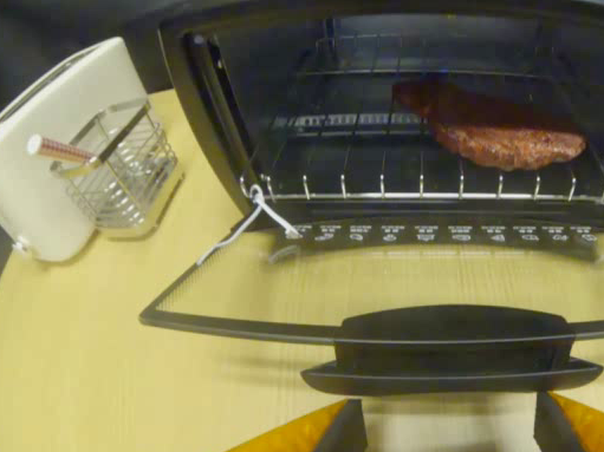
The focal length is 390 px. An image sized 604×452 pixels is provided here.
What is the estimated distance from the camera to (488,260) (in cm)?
24.8

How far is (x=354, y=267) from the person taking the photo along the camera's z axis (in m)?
0.28

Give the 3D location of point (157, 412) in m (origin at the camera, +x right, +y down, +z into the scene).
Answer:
(-0.121, 0.148, 0.236)

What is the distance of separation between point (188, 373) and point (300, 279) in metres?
0.12

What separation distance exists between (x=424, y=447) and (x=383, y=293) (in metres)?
0.12

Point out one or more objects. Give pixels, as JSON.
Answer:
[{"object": "wooden bench", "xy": [72, 369]}, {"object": "toaster", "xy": [31, 189]}, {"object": "electric oven", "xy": [462, 120]}]

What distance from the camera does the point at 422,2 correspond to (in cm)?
13.3

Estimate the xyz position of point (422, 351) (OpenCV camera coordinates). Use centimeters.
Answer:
(4.1, 5.2, 12.4)

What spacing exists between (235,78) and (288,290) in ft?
0.56

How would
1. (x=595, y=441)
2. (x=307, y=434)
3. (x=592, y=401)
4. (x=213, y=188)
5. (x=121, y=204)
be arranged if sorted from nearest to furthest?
(x=595, y=441) → (x=307, y=434) → (x=592, y=401) → (x=121, y=204) → (x=213, y=188)

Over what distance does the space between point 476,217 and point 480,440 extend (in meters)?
0.18

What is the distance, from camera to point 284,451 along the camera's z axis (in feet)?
0.35

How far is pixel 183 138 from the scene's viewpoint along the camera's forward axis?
464mm

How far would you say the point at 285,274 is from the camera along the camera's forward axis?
0.29m

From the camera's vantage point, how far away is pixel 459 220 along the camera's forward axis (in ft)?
0.85

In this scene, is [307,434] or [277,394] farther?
[277,394]

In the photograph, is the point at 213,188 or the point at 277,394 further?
the point at 213,188

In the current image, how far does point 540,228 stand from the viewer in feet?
0.79
